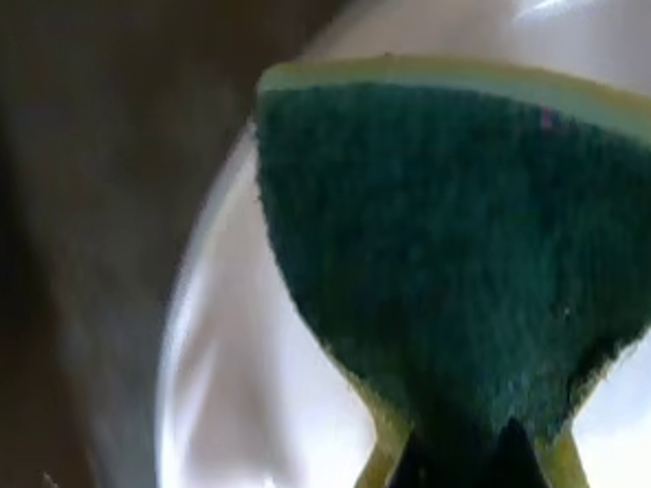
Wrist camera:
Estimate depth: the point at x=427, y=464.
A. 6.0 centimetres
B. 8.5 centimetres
B
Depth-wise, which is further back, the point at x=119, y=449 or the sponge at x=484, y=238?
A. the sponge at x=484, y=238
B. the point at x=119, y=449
B
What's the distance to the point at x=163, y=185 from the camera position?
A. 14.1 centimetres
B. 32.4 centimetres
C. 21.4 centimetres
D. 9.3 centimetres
A
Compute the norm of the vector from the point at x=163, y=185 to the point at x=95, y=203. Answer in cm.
1.3 centimetres
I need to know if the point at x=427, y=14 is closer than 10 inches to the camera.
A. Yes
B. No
A
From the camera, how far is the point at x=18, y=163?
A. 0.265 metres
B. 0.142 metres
B
